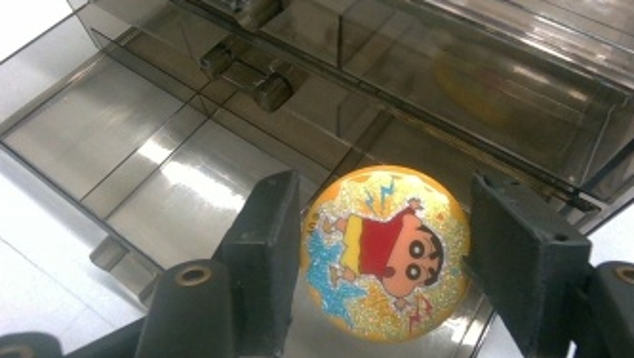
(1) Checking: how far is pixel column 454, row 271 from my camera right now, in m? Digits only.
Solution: 0.085
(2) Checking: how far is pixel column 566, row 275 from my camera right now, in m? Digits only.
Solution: 0.066
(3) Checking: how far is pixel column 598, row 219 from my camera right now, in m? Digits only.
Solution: 0.102
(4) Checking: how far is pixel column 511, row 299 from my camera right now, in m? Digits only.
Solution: 0.075
